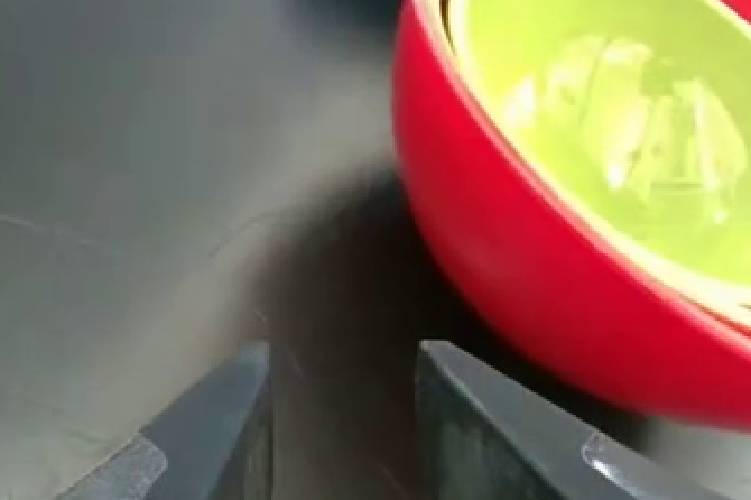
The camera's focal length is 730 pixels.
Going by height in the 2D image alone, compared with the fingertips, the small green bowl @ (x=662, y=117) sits higher.
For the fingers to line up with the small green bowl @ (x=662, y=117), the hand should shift 16 centimeters to the right.
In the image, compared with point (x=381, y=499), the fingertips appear higher.
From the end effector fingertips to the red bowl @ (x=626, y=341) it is 14 centimeters.
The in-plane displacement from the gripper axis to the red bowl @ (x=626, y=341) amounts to 9 centimeters to the right and 4 centimeters down.
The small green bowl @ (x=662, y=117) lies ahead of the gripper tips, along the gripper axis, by 23 centimeters.
